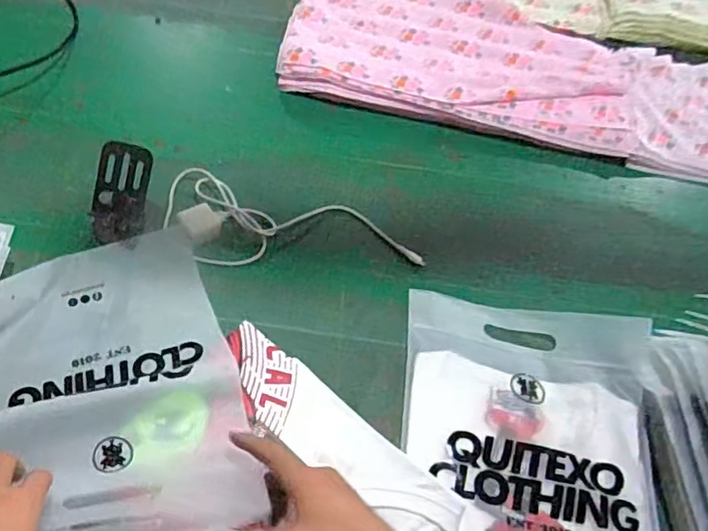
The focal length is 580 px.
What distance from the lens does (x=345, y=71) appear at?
83.6 centimetres

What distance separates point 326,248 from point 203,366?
0.216 m

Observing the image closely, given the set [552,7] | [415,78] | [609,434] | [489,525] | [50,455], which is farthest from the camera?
[552,7]

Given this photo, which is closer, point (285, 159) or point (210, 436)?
point (210, 436)

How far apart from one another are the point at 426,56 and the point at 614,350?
47.6cm

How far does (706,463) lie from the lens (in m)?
0.586

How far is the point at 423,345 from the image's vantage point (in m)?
0.647

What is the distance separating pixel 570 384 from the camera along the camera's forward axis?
2.161 feet

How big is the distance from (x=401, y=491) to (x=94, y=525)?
28.1cm

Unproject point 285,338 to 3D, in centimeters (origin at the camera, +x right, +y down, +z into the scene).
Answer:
(-7.7, 7.9, 62.3)

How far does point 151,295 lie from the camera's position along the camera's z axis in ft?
2.005

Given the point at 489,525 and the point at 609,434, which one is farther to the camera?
the point at 609,434

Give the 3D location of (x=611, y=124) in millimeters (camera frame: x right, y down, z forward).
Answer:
(332, -186, 892)

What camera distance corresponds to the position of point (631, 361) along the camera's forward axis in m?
0.667

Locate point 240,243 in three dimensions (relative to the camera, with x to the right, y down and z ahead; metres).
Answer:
(-0.136, -0.025, 0.671)

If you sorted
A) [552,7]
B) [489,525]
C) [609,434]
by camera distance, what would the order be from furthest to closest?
[552,7], [609,434], [489,525]

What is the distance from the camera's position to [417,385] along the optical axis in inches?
24.43

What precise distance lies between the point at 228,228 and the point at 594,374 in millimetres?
424

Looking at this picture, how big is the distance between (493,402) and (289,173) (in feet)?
1.203

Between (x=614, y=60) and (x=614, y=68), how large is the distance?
0.073ft

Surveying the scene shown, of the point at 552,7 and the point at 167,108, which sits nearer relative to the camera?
the point at 167,108

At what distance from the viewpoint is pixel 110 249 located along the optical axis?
622 millimetres

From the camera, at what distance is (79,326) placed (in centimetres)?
57.0
